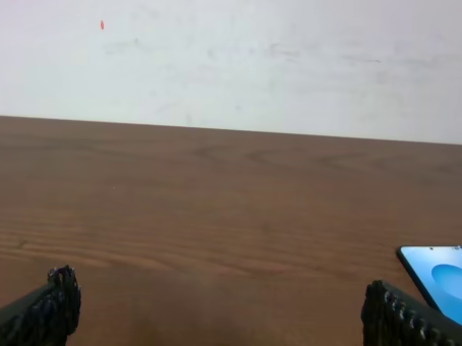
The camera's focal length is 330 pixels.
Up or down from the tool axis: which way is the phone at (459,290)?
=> Move the gripper down.
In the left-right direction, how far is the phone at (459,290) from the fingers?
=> Looks like 8.9 inches to the right.
